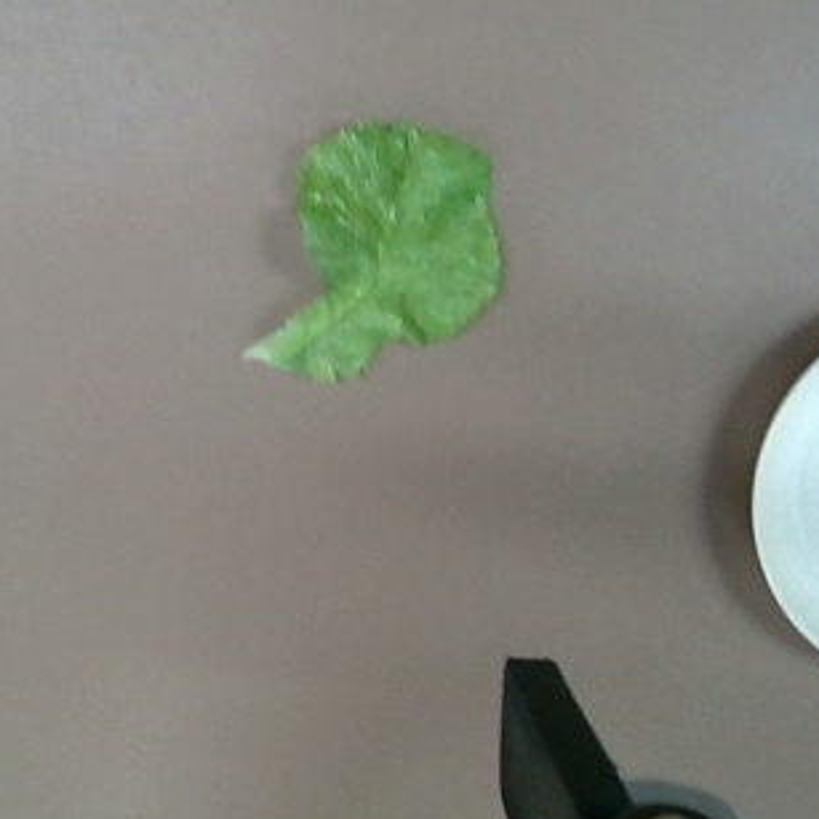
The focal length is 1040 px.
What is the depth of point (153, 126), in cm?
58.8
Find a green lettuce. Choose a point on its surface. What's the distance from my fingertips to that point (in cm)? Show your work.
Where the fingertips would meet: at (197, 717), depth ≈ 16.4 cm
Green lettuce: at (393, 196), depth ≈ 57.7 cm
Forward = object depth − fingertip depth = 57.7 − 16.4 = 41.3 cm
Right of the fingertips ≈ 8.4 cm
Down from the fingertips ≈ -13.5 cm
Total distance = √(forward² + right² + down²) = √(41.3² + 8.4² + (-13.5)²) = 44.3 cm
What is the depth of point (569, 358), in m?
0.591
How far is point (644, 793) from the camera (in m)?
0.625
